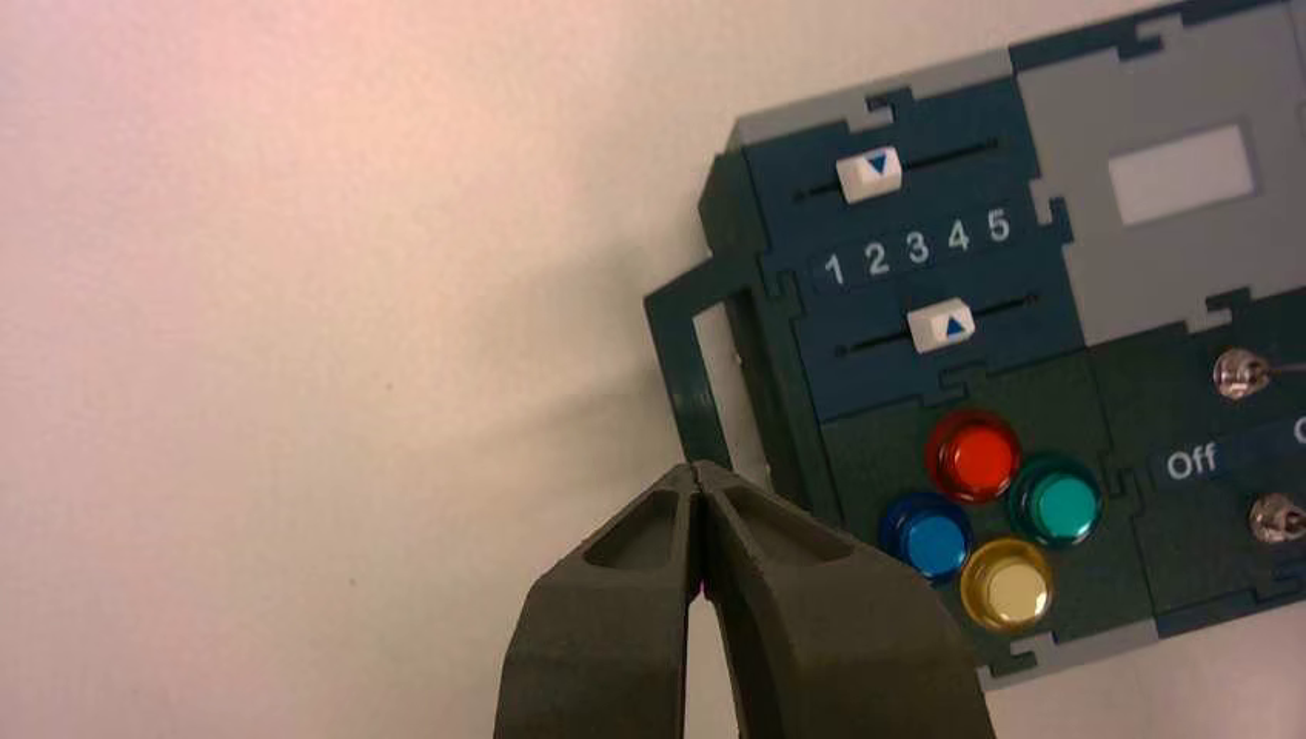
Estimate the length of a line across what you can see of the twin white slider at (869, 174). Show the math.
Real span ≈ 1.9 cm
Endpoints: (841, 183), (900, 165)
Span in pixels = sqrt((900 - 841)^2 + (183 - 165)^2) = 62 px
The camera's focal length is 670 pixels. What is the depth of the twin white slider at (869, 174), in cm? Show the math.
Distance from the camera = focal length * real span / span in pixels = 670 * 1.9 / 62 = 20.5 cm
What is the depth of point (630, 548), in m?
0.095
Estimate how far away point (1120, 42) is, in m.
0.233
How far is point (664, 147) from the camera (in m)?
0.319
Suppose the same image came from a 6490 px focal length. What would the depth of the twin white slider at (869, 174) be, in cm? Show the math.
Distance from the camera = focal length * real span / span in pixels = 6490 * 1.9 / 62 = 198.9 cm
